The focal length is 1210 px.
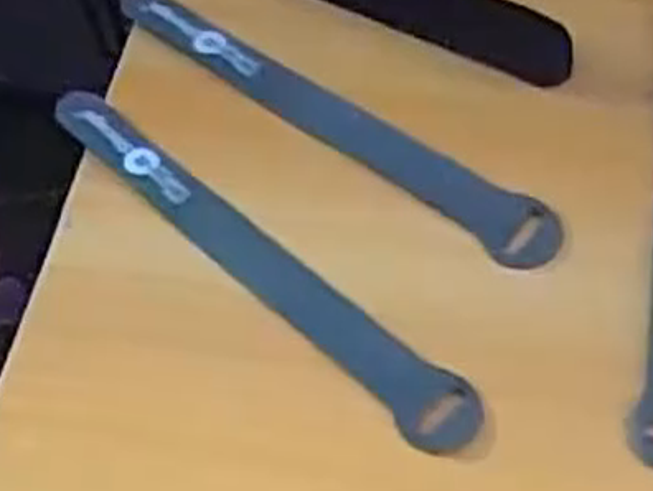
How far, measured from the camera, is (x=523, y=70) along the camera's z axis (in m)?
0.467

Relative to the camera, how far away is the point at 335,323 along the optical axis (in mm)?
398

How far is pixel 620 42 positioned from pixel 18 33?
0.699m

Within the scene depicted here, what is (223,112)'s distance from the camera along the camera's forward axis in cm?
46.6

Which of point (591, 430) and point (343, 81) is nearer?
point (591, 430)

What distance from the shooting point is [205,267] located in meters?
0.417

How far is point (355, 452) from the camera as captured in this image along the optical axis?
368 millimetres

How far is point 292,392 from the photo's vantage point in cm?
38.0

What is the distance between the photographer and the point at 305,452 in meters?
0.367

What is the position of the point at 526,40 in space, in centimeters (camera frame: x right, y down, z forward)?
(7.8, -8.0, 47.4)

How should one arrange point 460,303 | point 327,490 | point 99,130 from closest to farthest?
point 327,490 < point 460,303 < point 99,130

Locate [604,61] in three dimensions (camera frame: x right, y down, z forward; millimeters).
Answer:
(106, -70, 463)

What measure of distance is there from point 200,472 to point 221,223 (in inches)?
4.15

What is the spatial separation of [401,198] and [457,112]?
47 mm

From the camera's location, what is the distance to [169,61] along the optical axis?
48.6cm

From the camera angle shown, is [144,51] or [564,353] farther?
[144,51]

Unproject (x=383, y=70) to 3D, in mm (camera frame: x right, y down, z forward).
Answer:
(22, -68, 471)

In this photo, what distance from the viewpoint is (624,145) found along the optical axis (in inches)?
17.38

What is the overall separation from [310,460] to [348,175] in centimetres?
11.9

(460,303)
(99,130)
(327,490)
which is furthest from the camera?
(99,130)

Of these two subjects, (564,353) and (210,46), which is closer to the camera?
(564,353)

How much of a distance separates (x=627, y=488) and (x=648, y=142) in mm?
140
